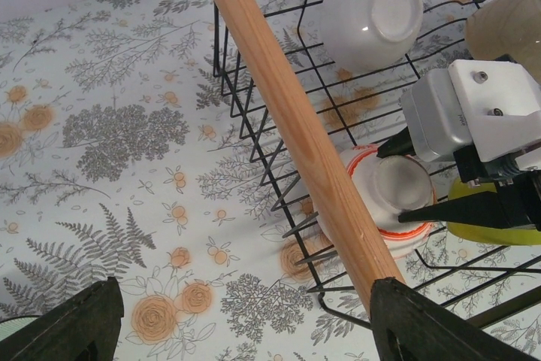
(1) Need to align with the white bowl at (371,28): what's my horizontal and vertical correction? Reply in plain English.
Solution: Shift 12.5 centimetres to the right and 7.2 centimetres up.
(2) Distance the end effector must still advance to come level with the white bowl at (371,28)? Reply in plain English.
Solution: About 28.1 centimetres along the axis.
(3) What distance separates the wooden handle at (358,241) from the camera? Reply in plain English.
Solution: It's roughly 13.0 centimetres from the lens.
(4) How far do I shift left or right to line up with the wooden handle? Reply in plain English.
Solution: Around 4.6 centimetres to the right.
